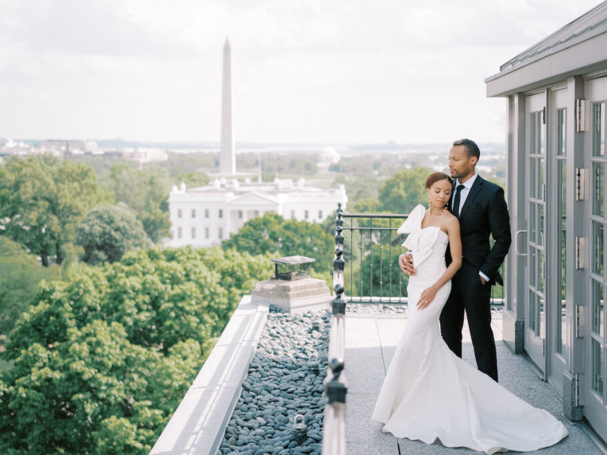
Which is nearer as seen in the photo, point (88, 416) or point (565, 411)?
point (565, 411)

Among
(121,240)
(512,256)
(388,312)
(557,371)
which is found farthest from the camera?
(121,240)

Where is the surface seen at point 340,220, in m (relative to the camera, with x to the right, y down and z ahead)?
(0.37, -0.07, 7.21)

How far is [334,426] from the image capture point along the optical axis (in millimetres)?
2619

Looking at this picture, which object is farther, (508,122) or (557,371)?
(508,122)

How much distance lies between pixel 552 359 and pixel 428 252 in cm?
164

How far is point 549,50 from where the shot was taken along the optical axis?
4.71 meters

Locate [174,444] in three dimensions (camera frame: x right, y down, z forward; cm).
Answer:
(-100, 168, 553)

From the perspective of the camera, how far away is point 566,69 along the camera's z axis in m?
4.34

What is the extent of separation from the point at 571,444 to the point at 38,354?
68.5 feet

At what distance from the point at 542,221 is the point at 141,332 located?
73.6 feet

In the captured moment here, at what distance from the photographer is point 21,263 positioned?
53.3 meters

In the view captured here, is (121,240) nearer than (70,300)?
No

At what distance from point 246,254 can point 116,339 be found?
11.9 metres

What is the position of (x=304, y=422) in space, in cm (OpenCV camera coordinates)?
(1, 157, 576)

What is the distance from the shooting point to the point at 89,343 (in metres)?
23.1

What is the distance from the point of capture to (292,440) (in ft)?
18.6

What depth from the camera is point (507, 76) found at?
5969 millimetres

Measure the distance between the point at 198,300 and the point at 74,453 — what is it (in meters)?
6.74

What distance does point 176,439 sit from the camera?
564cm

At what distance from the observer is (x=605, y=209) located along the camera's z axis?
425cm

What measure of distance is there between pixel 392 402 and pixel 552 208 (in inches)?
75.4

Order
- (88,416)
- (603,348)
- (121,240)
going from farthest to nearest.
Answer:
(121,240), (88,416), (603,348)
